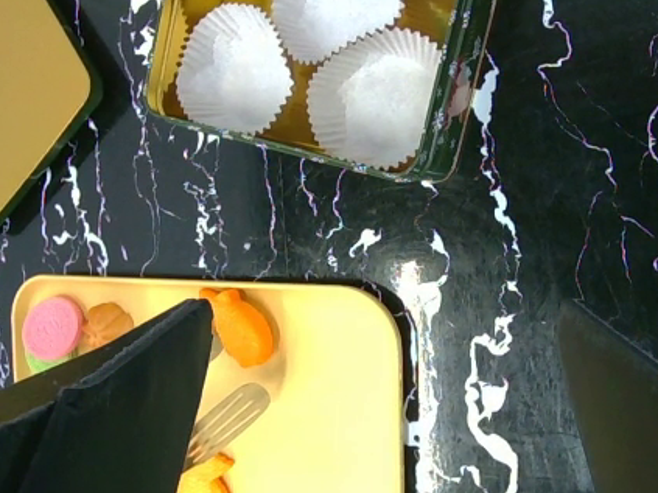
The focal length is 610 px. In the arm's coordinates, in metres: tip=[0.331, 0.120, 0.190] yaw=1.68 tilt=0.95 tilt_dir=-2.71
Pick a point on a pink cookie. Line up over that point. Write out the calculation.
Pink cookie: pixel (52, 325)
Where the gripper would land: (525, 276)
Error right in the image ≈ -0.327 m
Error up in the image ≈ -0.039 m
Image right, in the arm's axes = (cos(yaw), sin(yaw)) = (cos(1.68), sin(1.68)) = (-0.109, 0.994)
Image up, in the arm's axes = (-sin(yaw), cos(yaw)) = (-0.994, -0.109)
Move = error right · image right + error up · image up = -0.327 · (-0.109, 0.994) + (-0.039) · (-0.994, -0.109) = (0.074, -0.321) m
Target = tip + move = (0.331, 0.120) + (0.074, -0.321) = (0.405, -0.201) m
Distance to move = √(0.074² + (-0.321)²) = 0.329 m
Lined up already (within 0.02 m)? 0.329 ≥ 0.02, so no
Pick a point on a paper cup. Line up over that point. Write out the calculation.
Paper cup: pixel (371, 92)
Where the gripper would land: (525, 276)
Error right in the image ≈ -0.076 m
Error up in the image ≈ 0.098 m
Image right, in the arm's axes = (cos(yaw), sin(yaw)) = (cos(1.68), sin(1.68)) = (-0.109, 0.994)
Image up, in the arm's axes = (-sin(yaw), cos(yaw)) = (-0.994, -0.109)
Move = error right · image right + error up · image up = -0.076 · (-0.109, 0.994) + 0.098 · (-0.994, -0.109) = (-0.089, -0.086) m
Target = tip + move = (0.331, 0.120) + (-0.089, -0.086) = (0.242, 0.034) m
Distance to move = √((-0.089)² + (-0.086)²) = 0.124 m
Lined up already (within 0.02 m)? 0.124 ≥ 0.02, so no
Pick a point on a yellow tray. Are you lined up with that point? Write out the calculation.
Yellow tray: pixel (315, 481)
Where the gripper would land: (525, 276)
Error right in the image ≈ -0.125 m
Error up in the image ≈ -0.124 m
Image right, in the arm's axes = (cos(yaw), sin(yaw)) = (cos(1.68), sin(1.68)) = (-0.109, 0.994)
Image up, in the arm's axes = (-sin(yaw), cos(yaw)) = (-0.994, -0.109)
Move = error right · image right + error up · image up = -0.125 · (-0.109, 0.994) + (-0.124) · (-0.994, -0.109) = (0.137, -0.111) m
Target = tip + move = (0.331, 0.120) + (0.137, -0.111) = (0.468, 0.009) m
Distance to move = √(0.137² + (-0.111)²) = 0.176 m
Lined up (within 0.02 m)? 0.176 ≥ 0.02, so no
